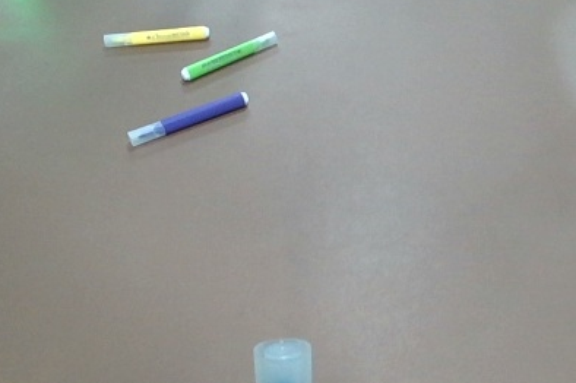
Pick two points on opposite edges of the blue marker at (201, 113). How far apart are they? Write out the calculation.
Physical size ≈ 12.9 cm
Edge pixels: (131, 139), (248, 97)
Apparent size = √((248 − 131)² + (139 − 97)²) = 124 px
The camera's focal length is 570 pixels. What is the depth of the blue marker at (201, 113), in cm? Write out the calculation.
Distance from the camera = focal length × physical size / apparent size = 570 × 12.9 / 124 = 59.3 cm
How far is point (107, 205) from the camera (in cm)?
51.1
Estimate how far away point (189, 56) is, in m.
0.689
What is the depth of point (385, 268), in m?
0.454
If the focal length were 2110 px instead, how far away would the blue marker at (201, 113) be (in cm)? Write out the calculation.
Distance from the camera = focal length × physical size / apparent size = 2110 × 12.9 / 124 = 219.5 cm
